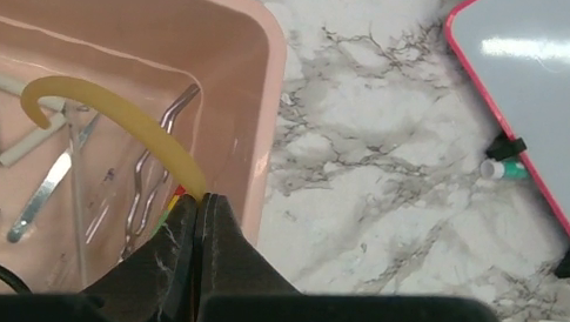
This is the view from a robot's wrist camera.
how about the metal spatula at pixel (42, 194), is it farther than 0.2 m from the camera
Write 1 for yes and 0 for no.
1
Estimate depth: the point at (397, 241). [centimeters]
49.3
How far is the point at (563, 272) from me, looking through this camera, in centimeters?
56.8
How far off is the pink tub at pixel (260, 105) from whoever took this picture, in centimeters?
28.5
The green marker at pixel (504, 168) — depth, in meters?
0.542
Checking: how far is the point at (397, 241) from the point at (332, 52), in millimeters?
188
